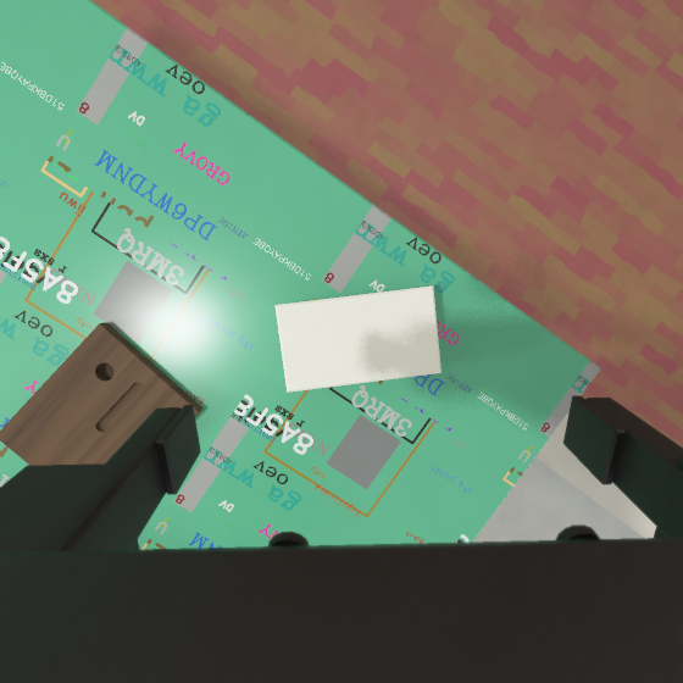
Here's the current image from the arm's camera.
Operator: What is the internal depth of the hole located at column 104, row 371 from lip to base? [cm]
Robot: 0.8
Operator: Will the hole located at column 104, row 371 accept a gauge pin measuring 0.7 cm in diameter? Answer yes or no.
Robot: Yes
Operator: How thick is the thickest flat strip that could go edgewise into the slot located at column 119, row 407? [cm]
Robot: 0.8
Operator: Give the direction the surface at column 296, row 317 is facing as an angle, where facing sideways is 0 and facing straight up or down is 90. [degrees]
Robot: 90
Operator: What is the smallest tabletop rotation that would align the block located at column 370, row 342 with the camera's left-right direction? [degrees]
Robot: 7
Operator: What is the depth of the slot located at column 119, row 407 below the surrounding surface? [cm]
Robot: 0.3
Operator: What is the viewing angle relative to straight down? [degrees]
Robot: 6
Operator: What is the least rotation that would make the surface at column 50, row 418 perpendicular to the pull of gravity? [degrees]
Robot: 0
